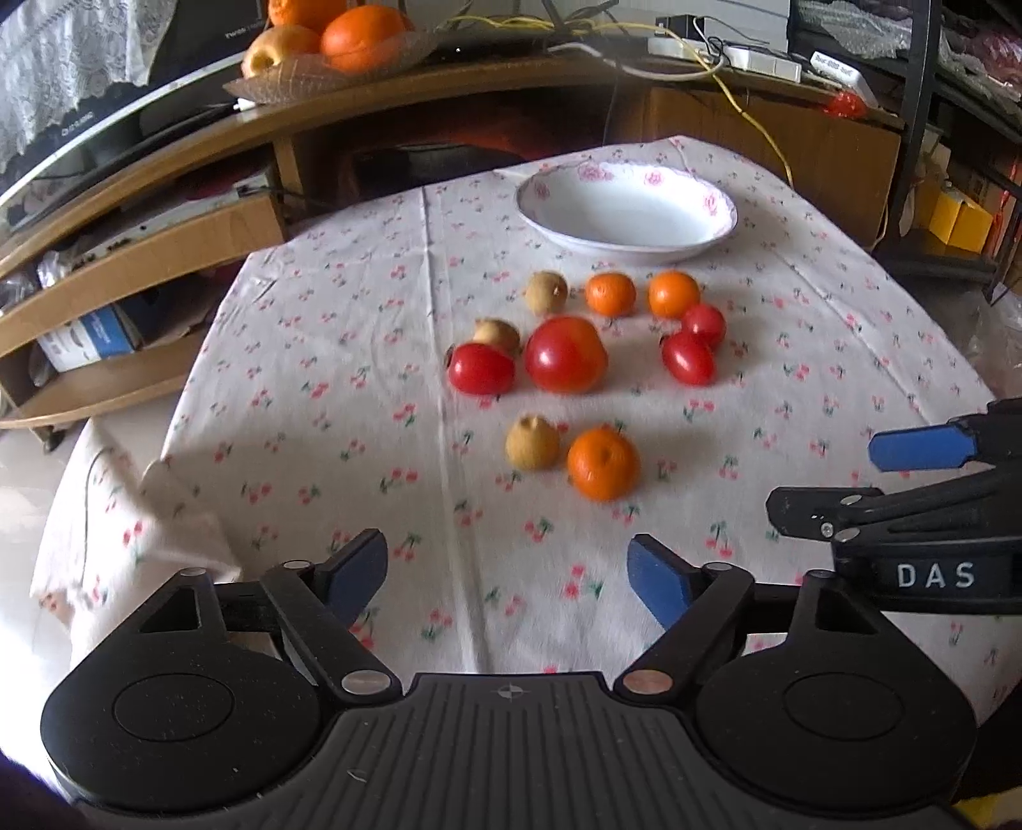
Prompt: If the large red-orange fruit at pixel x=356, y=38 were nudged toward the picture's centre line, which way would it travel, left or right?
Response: Right.

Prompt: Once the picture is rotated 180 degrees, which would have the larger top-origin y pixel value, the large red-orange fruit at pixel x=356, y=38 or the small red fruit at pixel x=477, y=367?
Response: The large red-orange fruit.

